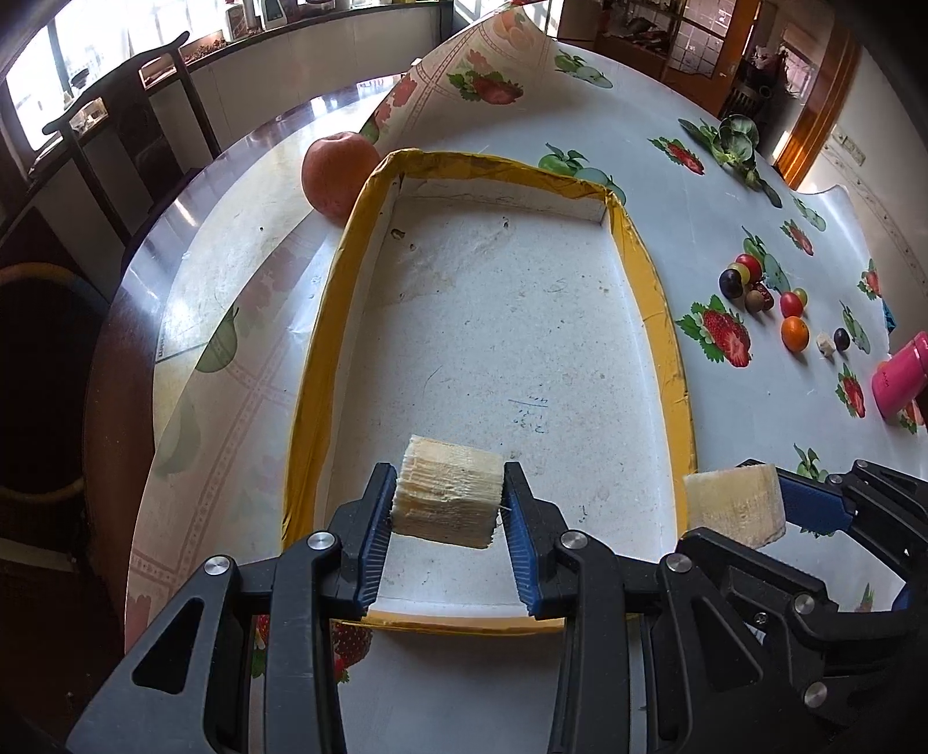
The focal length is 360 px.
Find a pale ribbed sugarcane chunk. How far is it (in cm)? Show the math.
Location: (449, 488)
Opposite edges: (397, 482), (499, 503)
Size in pixels = √((499 - 397)² + (503 - 482)²) = 104 px
Actual size ≈ 2.9 cm
Depth = focal length · actual size / size in pixels = 360 · 2.9 / 104 = 10.0 cm
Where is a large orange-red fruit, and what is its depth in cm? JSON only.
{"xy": [340, 163], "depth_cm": 22.3}
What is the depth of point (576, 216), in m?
0.256
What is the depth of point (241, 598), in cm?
6.0
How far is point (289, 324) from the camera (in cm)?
21.8
